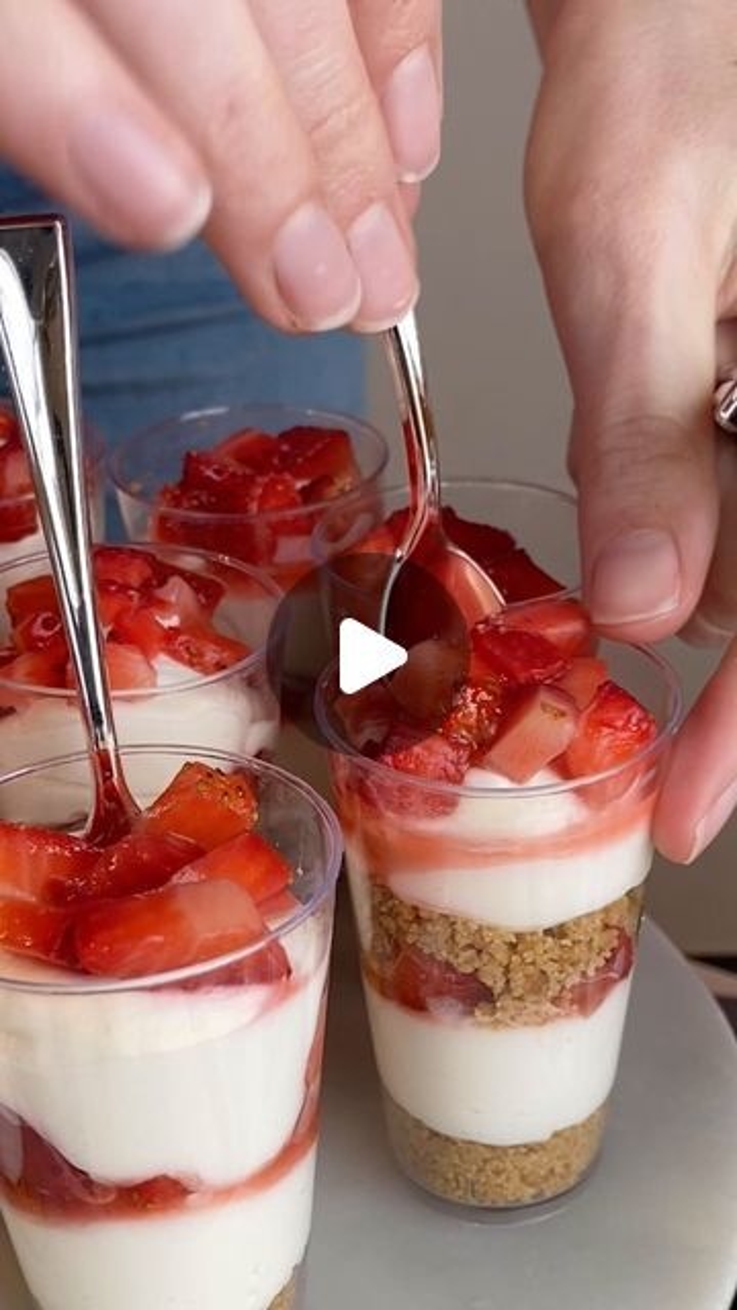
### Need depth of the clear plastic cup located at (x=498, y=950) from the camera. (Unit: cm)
Its depth is about 47.4 cm.

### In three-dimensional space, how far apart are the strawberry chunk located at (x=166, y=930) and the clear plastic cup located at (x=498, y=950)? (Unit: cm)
The distance is about 7.8 cm.

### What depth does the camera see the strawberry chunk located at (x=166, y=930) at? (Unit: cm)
41.6 cm from the camera.

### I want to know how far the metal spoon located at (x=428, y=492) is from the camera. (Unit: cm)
The metal spoon located at (x=428, y=492) sits about 53.5 cm away.

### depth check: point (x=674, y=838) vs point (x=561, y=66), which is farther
Point (x=561, y=66) is further away.

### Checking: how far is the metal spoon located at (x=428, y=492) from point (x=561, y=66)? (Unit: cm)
It comes to 9.2 cm.

